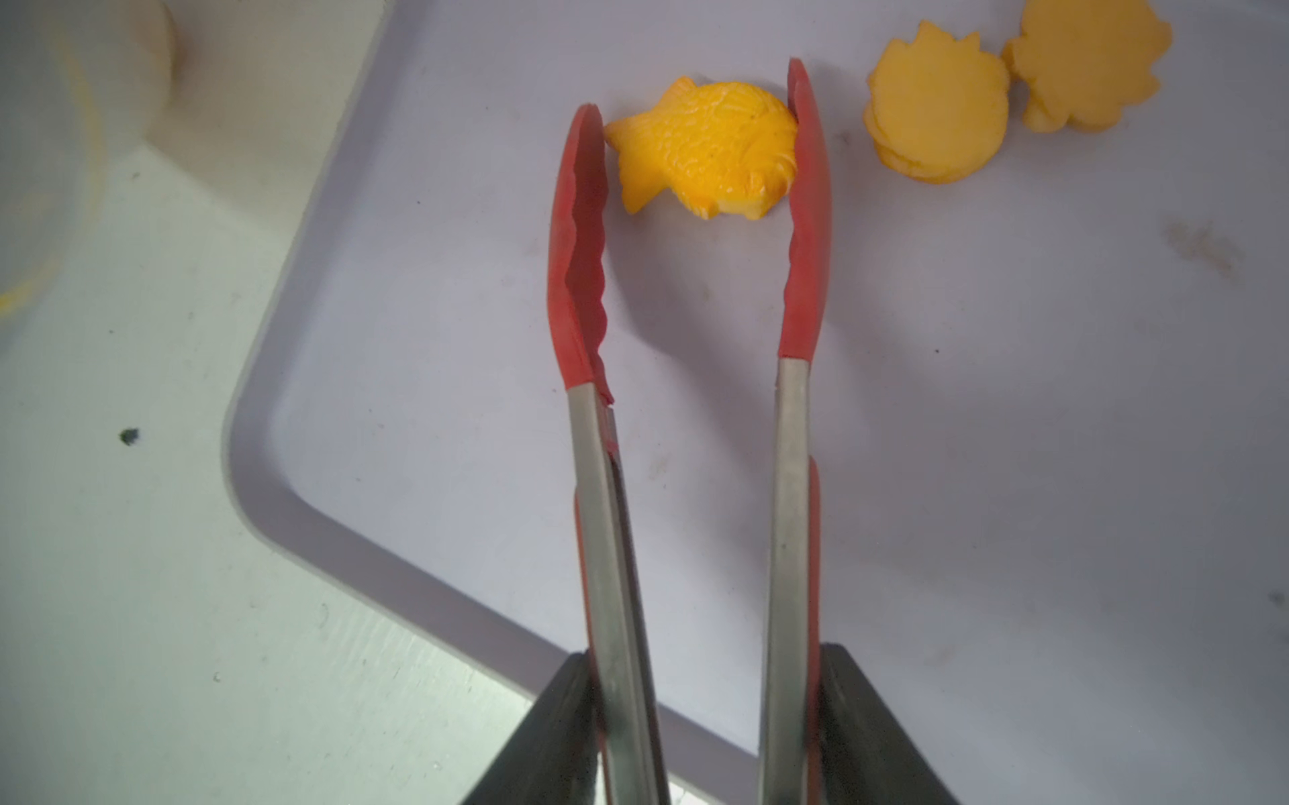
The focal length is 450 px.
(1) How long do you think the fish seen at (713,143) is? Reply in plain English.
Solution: It comes to about 5.4 cm.
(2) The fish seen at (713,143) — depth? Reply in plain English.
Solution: It's about 12.8 cm away.
